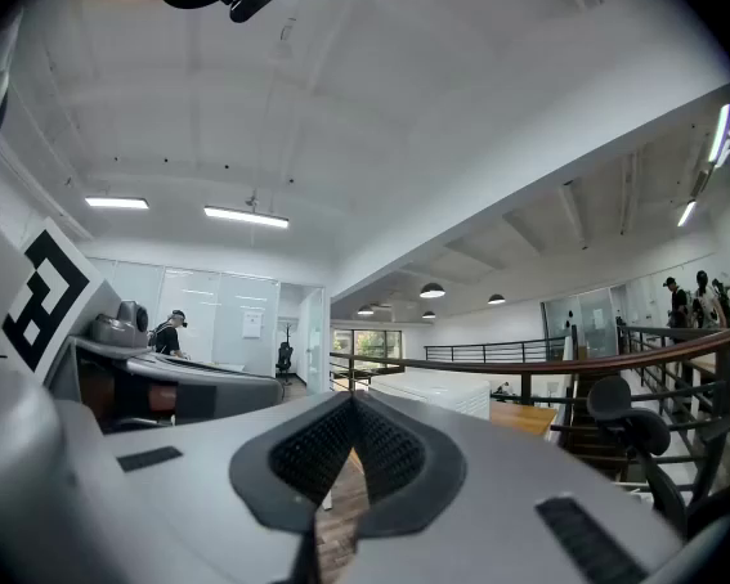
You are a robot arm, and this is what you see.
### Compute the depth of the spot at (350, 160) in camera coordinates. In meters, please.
2.43 m.

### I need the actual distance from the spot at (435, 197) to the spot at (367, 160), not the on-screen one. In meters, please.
1.39 m.

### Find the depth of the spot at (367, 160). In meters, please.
2.44 m.

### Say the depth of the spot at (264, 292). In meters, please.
3.33 m.

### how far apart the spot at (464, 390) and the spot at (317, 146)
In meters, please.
2.93 m.

